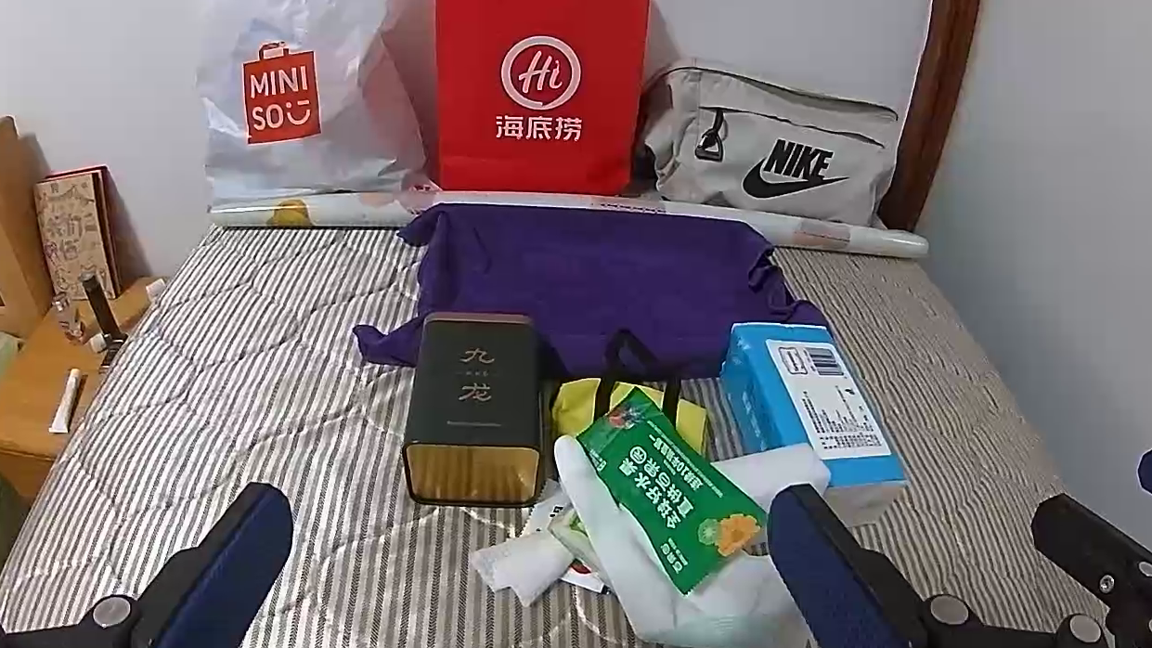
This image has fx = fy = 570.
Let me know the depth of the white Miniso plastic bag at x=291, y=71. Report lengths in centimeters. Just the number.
49.7

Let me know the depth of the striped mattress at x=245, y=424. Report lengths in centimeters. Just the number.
38.2

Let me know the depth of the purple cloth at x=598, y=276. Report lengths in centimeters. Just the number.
54.6

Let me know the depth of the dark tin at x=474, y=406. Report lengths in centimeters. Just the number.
33.1

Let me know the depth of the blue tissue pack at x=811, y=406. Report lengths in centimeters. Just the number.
35.0

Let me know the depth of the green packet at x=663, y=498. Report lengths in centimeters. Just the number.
28.3

